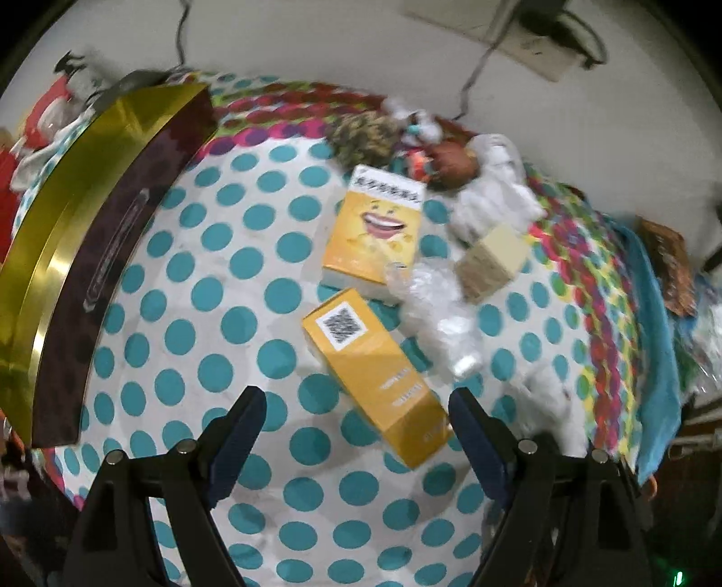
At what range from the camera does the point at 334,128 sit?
0.571 feet

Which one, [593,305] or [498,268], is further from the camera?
[593,305]

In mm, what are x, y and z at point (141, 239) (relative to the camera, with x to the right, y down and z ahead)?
(-173, -58, 167)

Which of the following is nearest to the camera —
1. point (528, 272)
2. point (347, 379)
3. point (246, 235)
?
point (347, 379)

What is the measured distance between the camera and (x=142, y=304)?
155 millimetres

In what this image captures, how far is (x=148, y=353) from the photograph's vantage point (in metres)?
0.147

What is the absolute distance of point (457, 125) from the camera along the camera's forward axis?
0.828 ft

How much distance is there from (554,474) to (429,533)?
135 mm

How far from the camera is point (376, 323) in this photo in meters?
0.123

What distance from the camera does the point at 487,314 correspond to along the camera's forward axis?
7.42 inches

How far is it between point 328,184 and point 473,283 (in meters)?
0.131

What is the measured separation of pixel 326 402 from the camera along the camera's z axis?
158mm

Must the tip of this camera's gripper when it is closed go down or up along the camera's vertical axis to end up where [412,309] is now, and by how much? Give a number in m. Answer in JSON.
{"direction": "up", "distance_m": 0.036}

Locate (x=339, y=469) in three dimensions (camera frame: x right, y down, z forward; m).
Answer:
(-0.010, 0.094, 0.147)

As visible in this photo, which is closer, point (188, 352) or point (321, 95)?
point (188, 352)

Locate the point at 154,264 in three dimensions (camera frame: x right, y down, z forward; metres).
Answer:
(-0.150, -0.035, 0.164)

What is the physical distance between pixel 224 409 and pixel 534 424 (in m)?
0.191

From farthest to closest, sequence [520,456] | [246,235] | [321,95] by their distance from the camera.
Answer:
[321,95] → [246,235] → [520,456]

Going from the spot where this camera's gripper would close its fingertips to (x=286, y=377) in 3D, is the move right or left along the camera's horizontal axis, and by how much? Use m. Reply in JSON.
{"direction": "left", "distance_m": 0.041}

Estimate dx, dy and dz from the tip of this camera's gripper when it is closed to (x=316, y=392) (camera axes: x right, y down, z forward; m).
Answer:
(-0.023, 0.013, 0.028)

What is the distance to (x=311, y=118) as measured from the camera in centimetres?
22.2

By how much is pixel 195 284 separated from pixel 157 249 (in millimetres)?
51

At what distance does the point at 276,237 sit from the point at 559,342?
0.802ft

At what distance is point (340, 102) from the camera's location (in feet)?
0.773

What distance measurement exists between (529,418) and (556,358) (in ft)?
0.263

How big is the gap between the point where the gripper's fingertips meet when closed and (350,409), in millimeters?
36

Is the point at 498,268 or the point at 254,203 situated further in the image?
the point at 254,203
